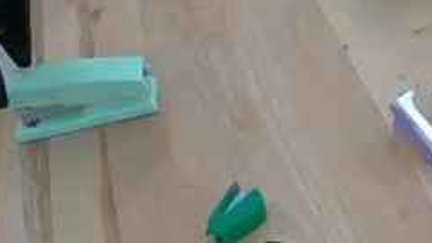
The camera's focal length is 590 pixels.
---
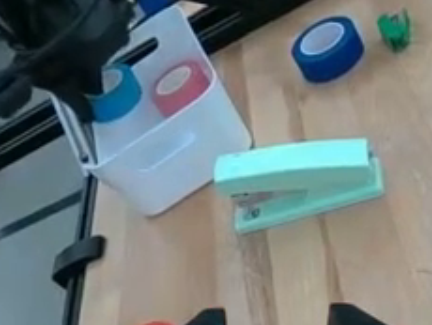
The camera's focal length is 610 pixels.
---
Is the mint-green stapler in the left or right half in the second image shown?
Right.
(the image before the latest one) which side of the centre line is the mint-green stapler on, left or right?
Left.
